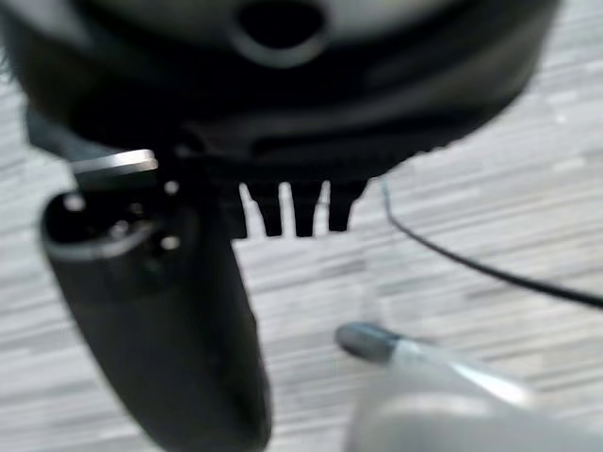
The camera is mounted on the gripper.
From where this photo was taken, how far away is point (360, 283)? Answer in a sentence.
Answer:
It's roughly 23.1 in from the lens.
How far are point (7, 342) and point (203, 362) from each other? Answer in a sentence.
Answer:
That's roughly 41.5 in.
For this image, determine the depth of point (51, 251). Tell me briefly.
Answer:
About 2.2 in.
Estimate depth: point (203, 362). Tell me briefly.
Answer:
Close to 2.9 in.
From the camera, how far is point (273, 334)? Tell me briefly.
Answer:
Somewhere near 23.5 in.
